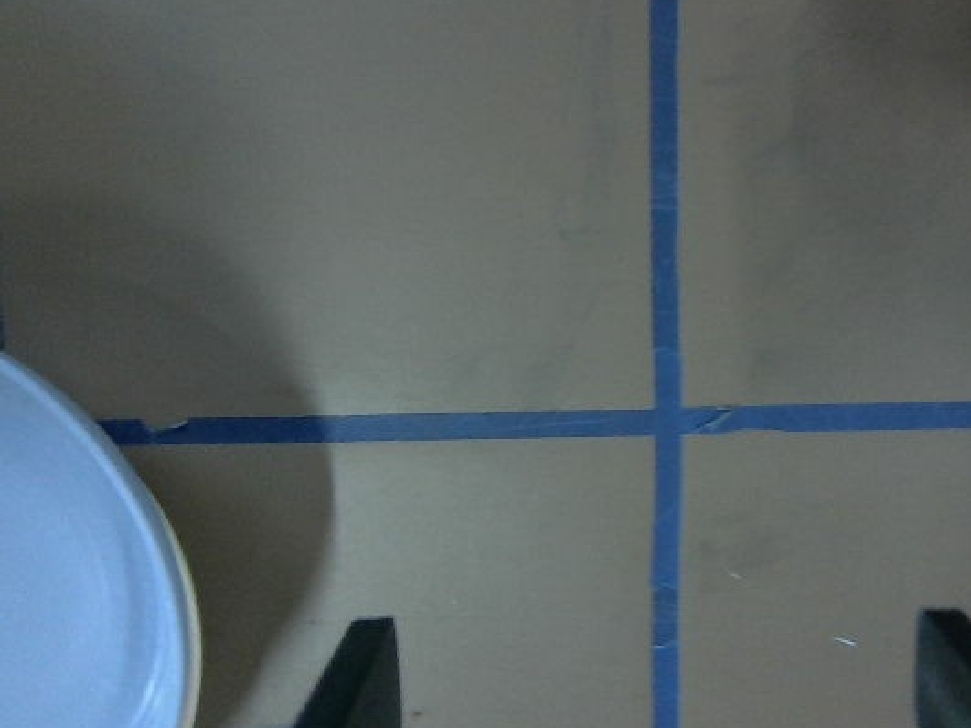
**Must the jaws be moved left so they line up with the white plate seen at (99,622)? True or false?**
True.

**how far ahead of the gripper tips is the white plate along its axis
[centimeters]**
13.4 centimeters.

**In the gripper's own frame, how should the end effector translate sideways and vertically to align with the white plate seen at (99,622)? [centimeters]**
18.6 centimeters left, then 5.9 centimeters down.

